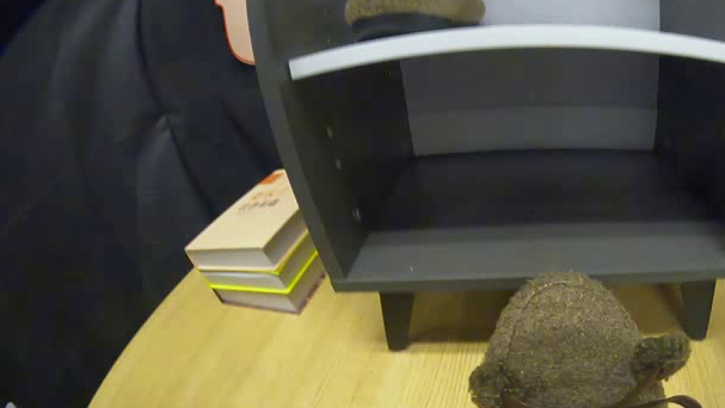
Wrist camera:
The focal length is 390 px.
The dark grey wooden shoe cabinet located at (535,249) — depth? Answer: 28.1 centimetres
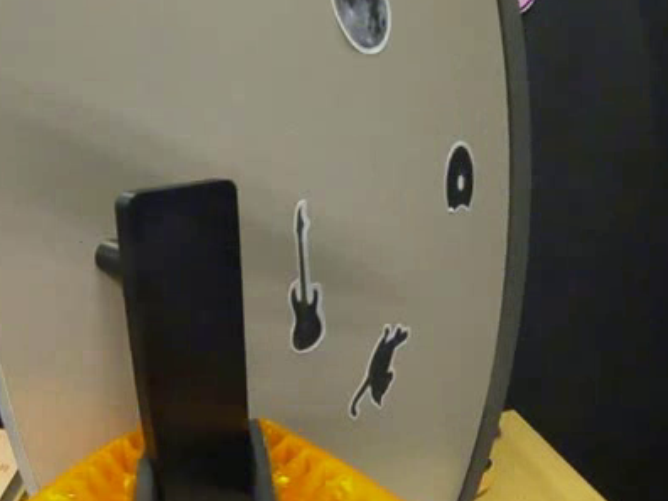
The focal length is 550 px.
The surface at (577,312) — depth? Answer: 100.5 centimetres
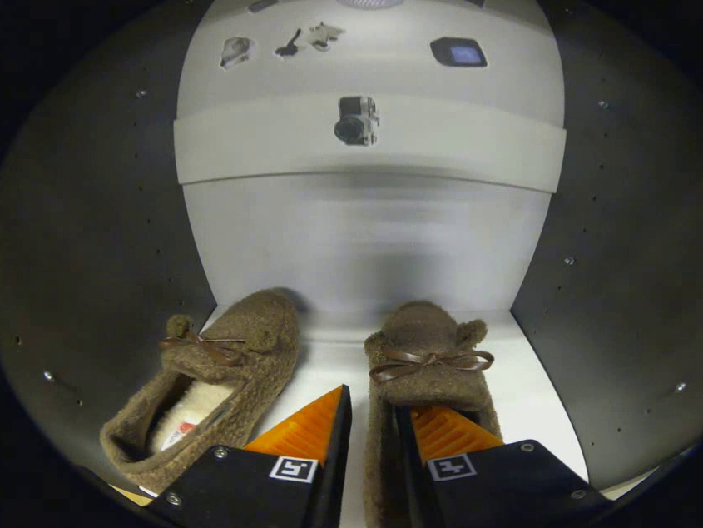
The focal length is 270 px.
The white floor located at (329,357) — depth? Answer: 23.1 centimetres
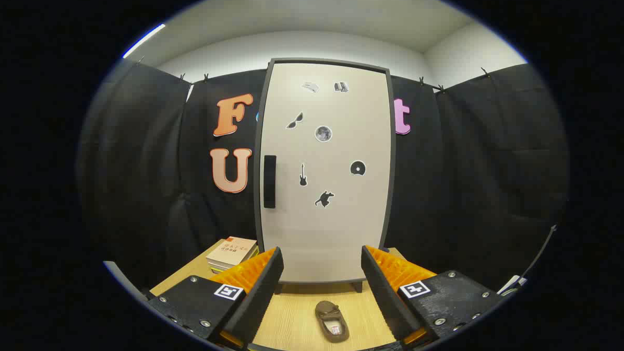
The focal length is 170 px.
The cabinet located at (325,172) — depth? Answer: 43.0 centimetres
